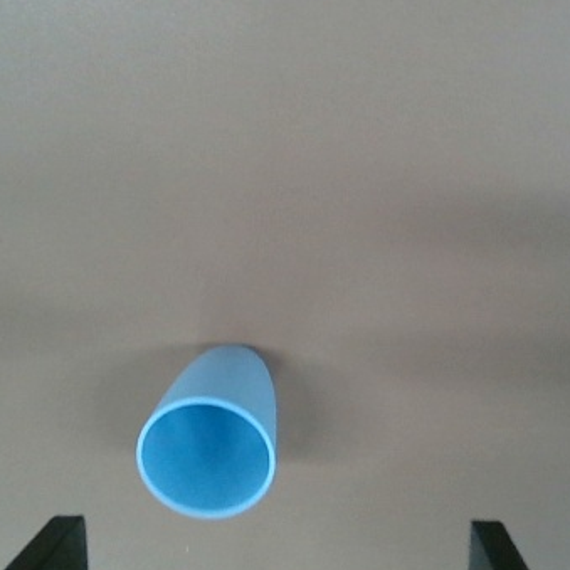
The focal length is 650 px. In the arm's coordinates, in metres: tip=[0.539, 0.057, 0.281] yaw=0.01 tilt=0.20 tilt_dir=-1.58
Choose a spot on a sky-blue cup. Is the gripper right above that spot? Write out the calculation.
Sky-blue cup: pixel (209, 439)
Spot straight below the gripper: (307, 255)
Error right in the image ≈ -0.066 m
Error up in the image ≈ -0.113 m
Image right, in the arm's axes = (cos(yaw), sin(yaw)) = (cos(0.01), sin(0.01)) = (1.000, 0.010)
Image up, in the arm's axes = (-sin(yaw), cos(yaw)) = (-0.010, 1.000)
Move = error right * image right + error up * image up = -0.066 * (1.000, 0.010) + (-0.113) * (-0.010, 1.000) = (-0.065, -0.114) m
New position = tip + move = (0.539, 0.057) + (-0.065, -0.114) = (0.474, -0.057) m
Length of the move = sqrt((-0.065)^2 + (-0.114)^2) = 0.131 m
Lined up (within 0.02 m)? 0.131 >= 0.02, so no
